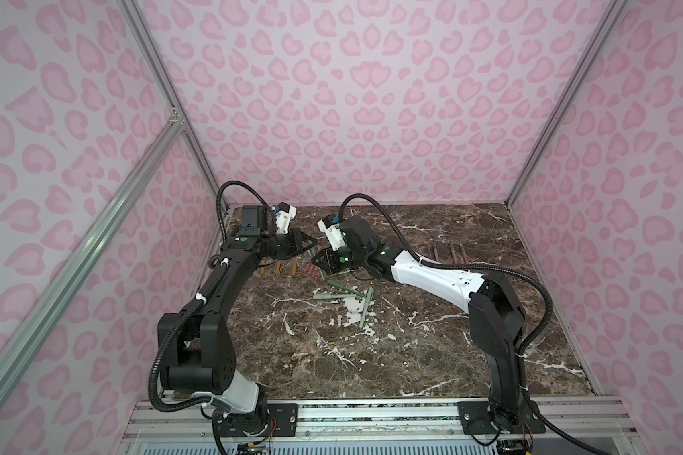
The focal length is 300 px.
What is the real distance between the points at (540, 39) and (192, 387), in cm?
112.8
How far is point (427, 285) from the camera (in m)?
0.585
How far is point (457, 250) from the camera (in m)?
1.080
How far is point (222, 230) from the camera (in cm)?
68.0
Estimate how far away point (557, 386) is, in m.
0.798
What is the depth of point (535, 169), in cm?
110.2
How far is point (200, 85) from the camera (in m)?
0.895
